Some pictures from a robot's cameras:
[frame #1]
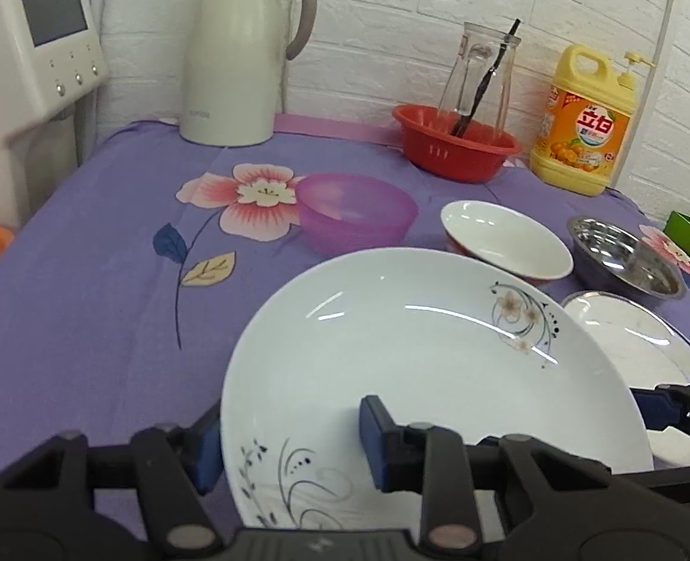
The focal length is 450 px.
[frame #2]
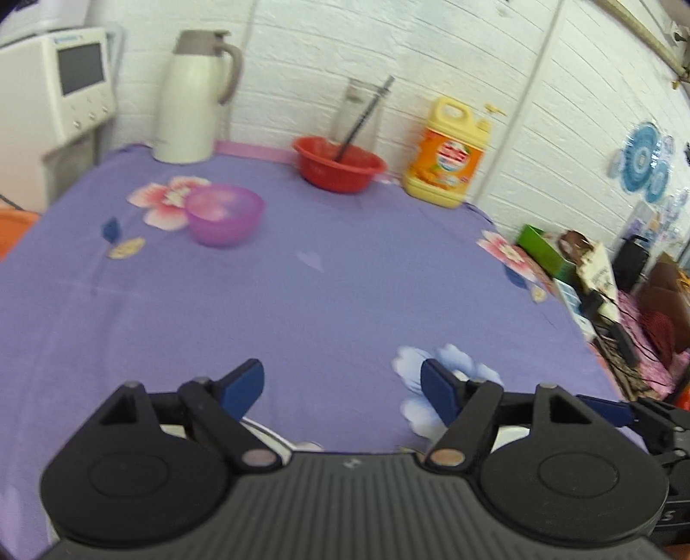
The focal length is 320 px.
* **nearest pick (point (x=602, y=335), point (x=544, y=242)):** Point (x=602, y=335)
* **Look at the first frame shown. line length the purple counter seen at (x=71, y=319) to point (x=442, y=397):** 23 cm
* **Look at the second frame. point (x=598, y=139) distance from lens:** 74 cm
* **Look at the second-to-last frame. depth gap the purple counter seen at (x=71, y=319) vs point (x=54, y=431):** 6 cm
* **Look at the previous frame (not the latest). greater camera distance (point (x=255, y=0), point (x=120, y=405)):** Point (x=255, y=0)
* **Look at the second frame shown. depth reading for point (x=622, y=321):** 81 cm
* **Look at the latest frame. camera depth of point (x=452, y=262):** 50 cm
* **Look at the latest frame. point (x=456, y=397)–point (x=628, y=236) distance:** 156 cm
